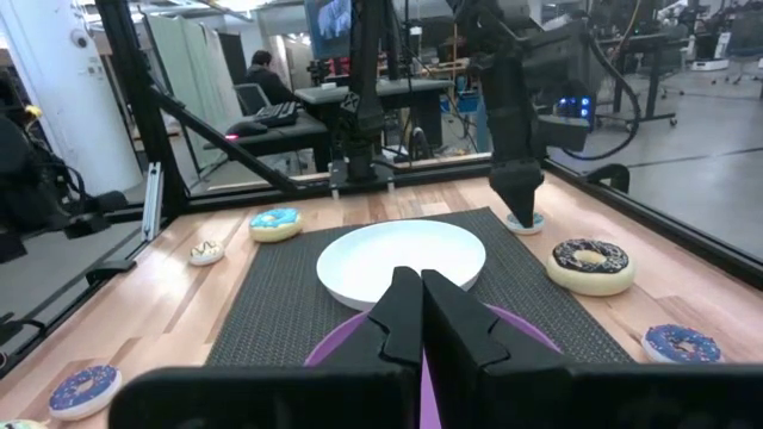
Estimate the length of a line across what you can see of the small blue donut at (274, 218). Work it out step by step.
Actual size ~ 6.8 cm
Edges: (254, 218), (297, 218)
Apparent size = 297 - 254 = 43 px
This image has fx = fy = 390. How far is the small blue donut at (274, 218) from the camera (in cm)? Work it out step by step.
Depth = focal length * actual size / apparent size = 390 * 6.8 / 43 = 61.7 cm
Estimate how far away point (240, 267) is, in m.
0.52
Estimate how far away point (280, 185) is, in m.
0.75
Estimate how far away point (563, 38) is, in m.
0.40
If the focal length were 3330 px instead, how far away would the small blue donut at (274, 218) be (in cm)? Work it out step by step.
Depth = focal length * actual size / apparent size = 3330 * 6.8 / 43 = 526.6 cm
